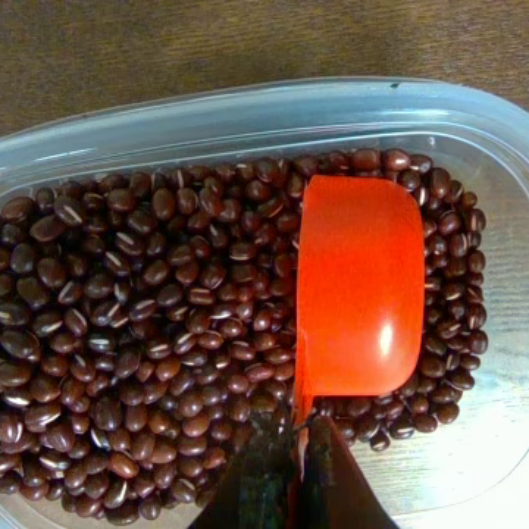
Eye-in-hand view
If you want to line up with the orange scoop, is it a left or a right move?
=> Looks like right.
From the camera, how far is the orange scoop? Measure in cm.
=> 10.9 centimeters or so.
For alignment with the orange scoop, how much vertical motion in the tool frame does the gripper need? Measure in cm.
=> Shift 2.6 centimeters up to line up.
